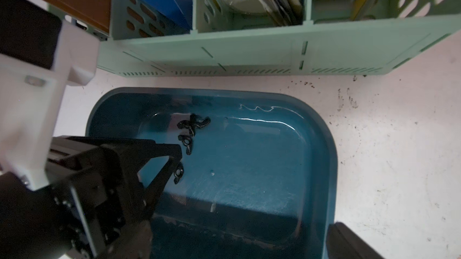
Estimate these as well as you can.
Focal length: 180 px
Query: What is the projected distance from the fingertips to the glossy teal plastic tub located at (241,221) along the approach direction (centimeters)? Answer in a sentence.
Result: Ignoring sideways offset, the glossy teal plastic tub located at (241,221) is ahead of the fingertips along the gripper's axis by 8.5 cm.
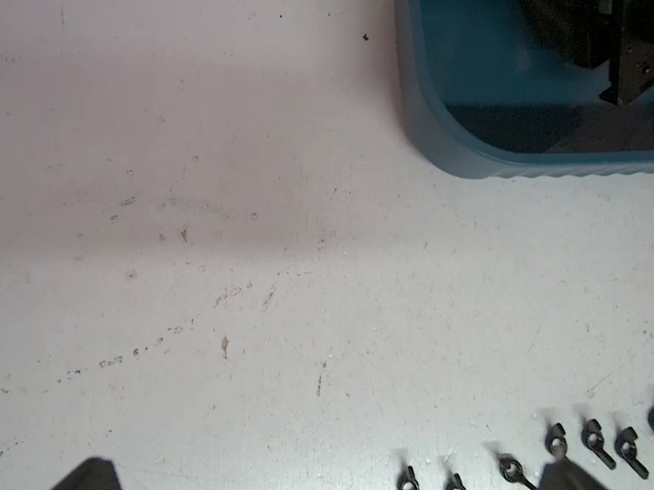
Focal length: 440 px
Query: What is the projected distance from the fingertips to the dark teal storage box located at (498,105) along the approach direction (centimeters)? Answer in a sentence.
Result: Ignoring sideways offset, the dark teal storage box located at (498,105) is ahead of the fingertips along the gripper's axis by 21.7 cm.
